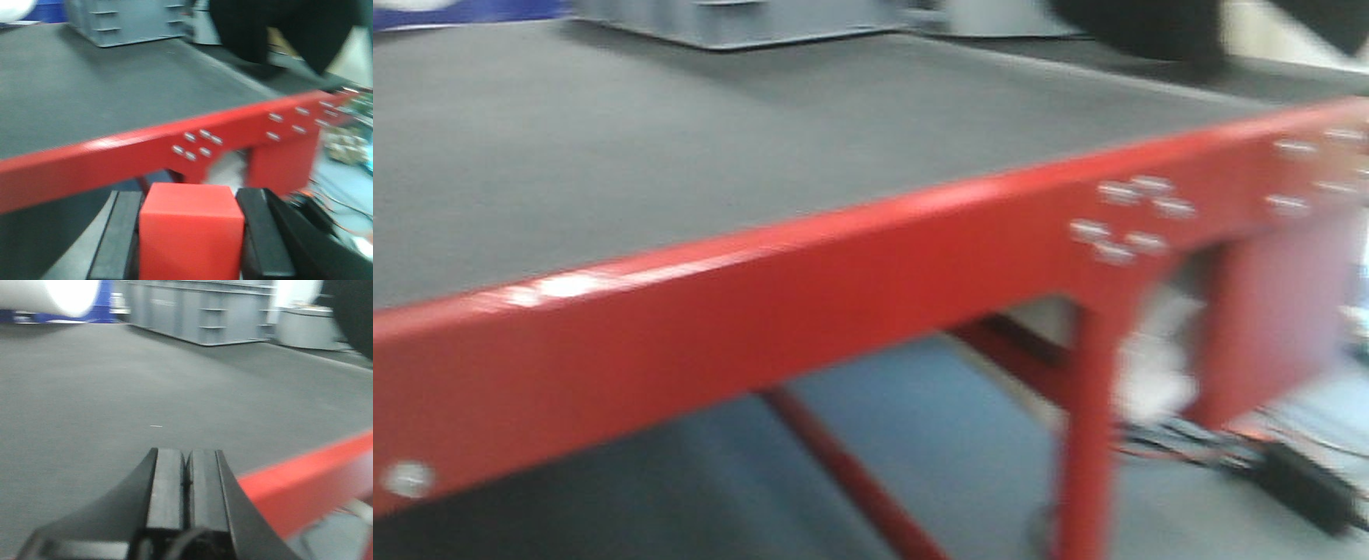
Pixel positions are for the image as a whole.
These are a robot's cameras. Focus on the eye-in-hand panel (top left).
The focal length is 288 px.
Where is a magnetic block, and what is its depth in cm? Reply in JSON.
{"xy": [191, 233], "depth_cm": 9.1}
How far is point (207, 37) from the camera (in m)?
1.022
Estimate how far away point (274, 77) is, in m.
0.952
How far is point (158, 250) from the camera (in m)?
0.092
